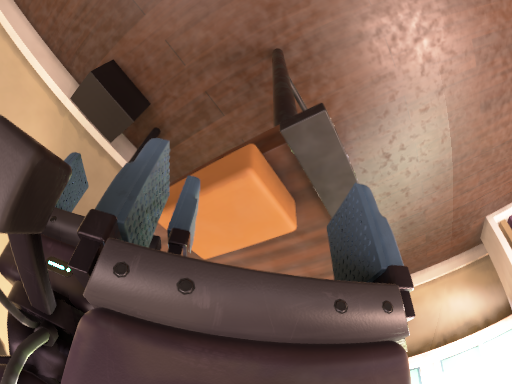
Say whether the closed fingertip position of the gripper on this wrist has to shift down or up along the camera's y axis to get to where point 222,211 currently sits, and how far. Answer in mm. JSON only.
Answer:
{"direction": "down", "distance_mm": 22}

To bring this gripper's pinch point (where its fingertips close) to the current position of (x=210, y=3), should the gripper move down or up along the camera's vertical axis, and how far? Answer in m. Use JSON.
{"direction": "up", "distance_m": 0.689}

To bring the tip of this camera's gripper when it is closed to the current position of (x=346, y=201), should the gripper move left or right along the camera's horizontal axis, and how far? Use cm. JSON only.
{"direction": "right", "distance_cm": 4.8}

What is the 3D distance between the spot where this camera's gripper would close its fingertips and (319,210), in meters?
0.208

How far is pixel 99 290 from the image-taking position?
51 mm

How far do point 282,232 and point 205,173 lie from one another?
0.106m

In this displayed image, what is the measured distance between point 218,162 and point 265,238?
10.1 centimetres

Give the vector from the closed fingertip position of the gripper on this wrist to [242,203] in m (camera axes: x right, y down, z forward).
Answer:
(-0.014, 0.013, 0.117)

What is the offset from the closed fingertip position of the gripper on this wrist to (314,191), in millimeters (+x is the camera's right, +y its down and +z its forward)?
(70, 1, 168)

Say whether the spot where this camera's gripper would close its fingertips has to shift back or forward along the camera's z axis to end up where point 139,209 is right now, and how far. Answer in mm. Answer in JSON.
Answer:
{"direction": "back", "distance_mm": 44}

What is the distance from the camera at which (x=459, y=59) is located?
747 millimetres

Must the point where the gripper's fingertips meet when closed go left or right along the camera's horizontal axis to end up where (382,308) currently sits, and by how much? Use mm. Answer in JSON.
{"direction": "right", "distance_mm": 38}

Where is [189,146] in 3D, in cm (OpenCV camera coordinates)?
(-32.1, -21.9, 117.0)

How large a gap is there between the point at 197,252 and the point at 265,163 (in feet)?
0.486

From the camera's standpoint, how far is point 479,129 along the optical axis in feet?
3.125

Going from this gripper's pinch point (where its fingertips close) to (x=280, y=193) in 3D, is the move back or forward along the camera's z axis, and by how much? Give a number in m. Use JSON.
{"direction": "forward", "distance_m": 0.135}

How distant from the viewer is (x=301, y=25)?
2.548 ft

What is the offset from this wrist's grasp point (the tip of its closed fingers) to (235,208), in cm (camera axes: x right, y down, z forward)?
(-2.2, 1.8, 12.2)

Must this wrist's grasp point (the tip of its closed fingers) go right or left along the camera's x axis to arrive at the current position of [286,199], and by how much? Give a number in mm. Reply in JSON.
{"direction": "right", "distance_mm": 33}

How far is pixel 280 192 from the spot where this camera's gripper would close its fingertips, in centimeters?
13.9
